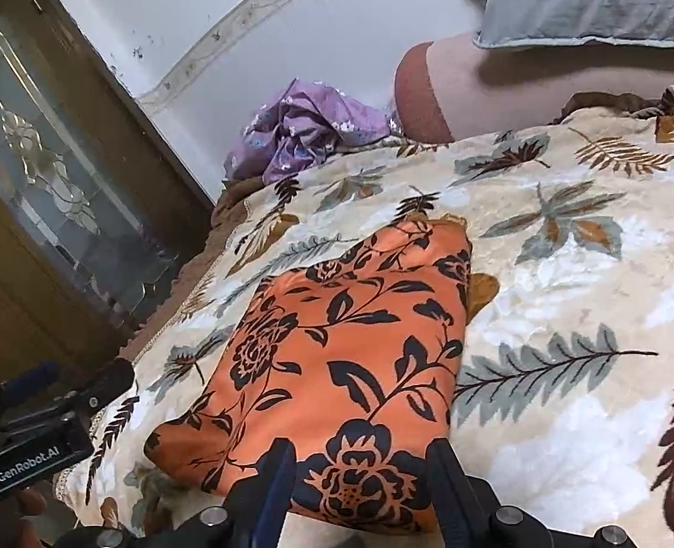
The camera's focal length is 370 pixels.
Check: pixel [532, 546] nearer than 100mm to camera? yep
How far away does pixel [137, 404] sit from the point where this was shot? 444mm
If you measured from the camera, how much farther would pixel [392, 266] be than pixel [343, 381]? 104mm
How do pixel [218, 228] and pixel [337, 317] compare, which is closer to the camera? pixel [337, 317]
